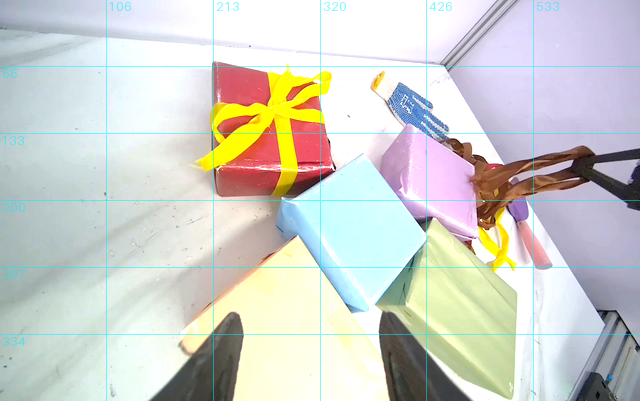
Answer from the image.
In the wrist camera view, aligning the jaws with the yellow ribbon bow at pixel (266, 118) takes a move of 53 mm to the left and 49 mm up.
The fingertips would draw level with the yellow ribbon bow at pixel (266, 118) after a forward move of 195 mm.
